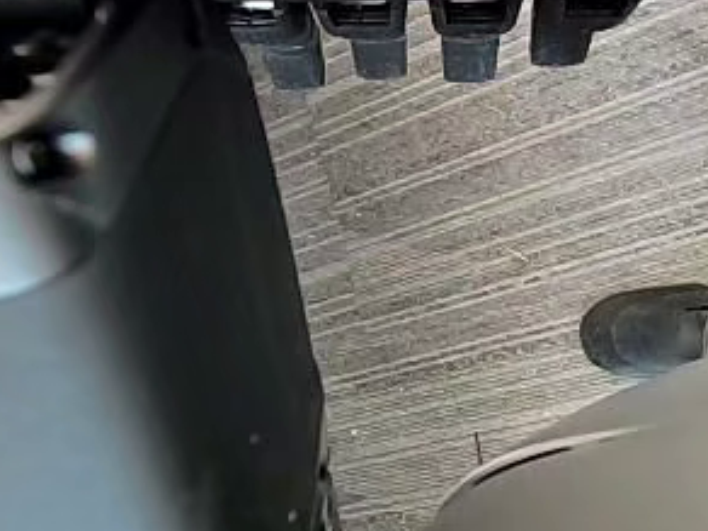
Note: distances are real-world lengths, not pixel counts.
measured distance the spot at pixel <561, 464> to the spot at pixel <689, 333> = 48.1 centimeters
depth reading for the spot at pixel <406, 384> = 70.5 centimeters
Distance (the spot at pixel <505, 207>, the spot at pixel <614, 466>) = 58.1 centimeters
